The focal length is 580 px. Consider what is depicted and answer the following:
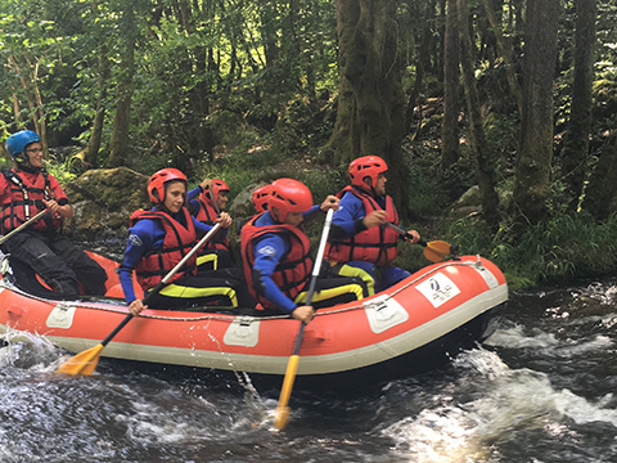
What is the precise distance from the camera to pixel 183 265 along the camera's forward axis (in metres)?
4.40

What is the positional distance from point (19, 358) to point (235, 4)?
9.76 metres

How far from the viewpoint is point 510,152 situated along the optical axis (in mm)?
9659

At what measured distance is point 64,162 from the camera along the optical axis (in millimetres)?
12238

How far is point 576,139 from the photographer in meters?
7.00

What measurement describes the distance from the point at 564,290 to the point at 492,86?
638 cm

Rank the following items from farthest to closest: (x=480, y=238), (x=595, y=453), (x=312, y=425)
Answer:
(x=480, y=238), (x=312, y=425), (x=595, y=453)

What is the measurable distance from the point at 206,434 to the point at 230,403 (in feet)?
1.43

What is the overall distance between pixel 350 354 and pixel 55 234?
3.27 metres

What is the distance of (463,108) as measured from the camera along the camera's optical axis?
1170cm

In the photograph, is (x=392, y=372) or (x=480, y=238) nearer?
(x=392, y=372)

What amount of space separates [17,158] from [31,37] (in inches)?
247

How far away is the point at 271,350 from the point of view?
3.75 m

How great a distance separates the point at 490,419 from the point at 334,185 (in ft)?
16.1

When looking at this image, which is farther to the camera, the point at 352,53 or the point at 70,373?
the point at 352,53

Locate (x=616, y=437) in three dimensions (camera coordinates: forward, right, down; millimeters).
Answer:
(3137, 1641, 1100)

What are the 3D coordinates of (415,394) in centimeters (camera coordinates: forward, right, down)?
(388, 71, 108)

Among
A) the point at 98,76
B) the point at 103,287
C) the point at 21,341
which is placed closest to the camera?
the point at 21,341

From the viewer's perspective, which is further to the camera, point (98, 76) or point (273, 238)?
point (98, 76)

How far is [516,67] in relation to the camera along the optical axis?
10.6m

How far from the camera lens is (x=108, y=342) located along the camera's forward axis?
4.12m

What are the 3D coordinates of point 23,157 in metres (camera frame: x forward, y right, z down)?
(5.17, -2.57, -0.67)

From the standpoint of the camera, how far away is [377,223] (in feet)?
13.8
